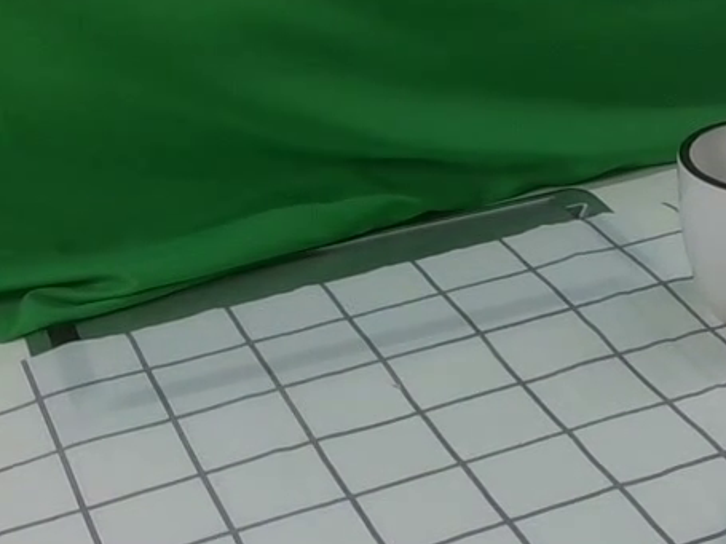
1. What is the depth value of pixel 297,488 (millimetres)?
554 mm.
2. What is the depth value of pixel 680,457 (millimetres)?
561 mm.
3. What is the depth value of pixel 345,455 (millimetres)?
571 mm.
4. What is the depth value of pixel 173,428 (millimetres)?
593 mm.
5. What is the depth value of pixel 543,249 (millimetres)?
709 mm.
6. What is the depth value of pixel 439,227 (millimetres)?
730 mm.
